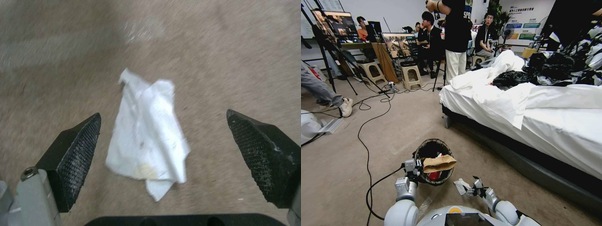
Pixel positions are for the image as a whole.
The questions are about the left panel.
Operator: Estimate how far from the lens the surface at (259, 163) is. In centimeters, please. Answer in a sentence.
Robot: The distance between the lens and the surface at (259, 163) is 9.0cm.
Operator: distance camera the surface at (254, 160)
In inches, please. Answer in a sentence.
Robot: The surface at (254, 160) is at a depth of 3.7in.
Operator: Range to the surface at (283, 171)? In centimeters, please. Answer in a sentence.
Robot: The surface at (283, 171) lies at roughly 7.5cm from the camera.
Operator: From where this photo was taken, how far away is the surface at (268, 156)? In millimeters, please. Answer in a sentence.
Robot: The distance between the lens and the surface at (268, 156) is 84mm.
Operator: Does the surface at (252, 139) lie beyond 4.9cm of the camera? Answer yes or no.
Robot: yes
